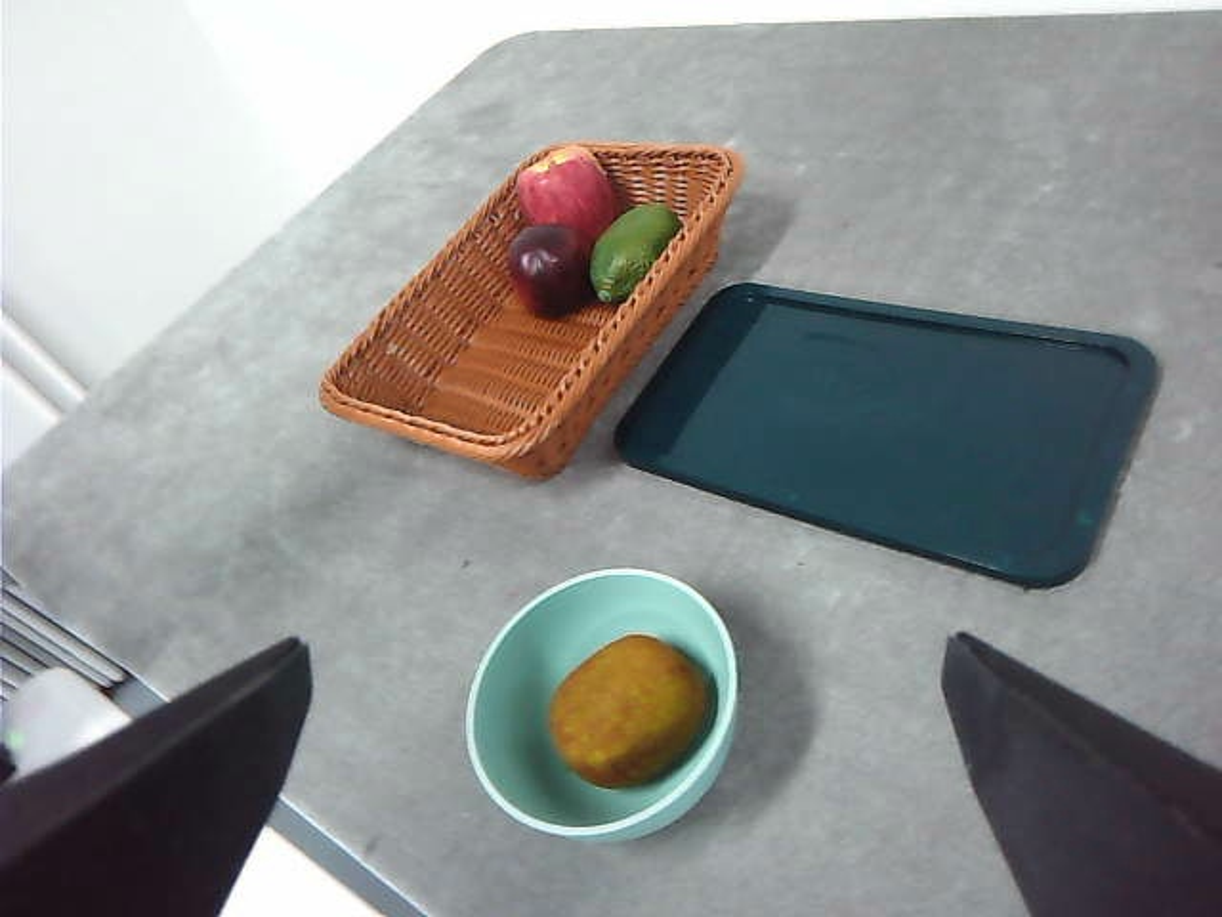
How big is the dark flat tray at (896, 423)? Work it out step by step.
Real size ≈ 27.3 cm
Edges: (674, 344), (1123, 476)
Size in pixels = √((1123 − 674)² + (476 − 344)²) = 468 px
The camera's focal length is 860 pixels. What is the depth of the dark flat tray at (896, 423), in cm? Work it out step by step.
Distance from the camera = focal length × real size ÷ size in pixels = 860 × 27.3 ÷ 468 = 50.2 cm
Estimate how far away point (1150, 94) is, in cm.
59.8
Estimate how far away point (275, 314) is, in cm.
77.0
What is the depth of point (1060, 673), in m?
0.367
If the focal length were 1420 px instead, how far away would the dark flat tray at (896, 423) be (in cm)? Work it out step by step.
Distance from the camera = focal length × real size ÷ size in pixels = 1420 × 27.3 ÷ 468 = 82.8 cm
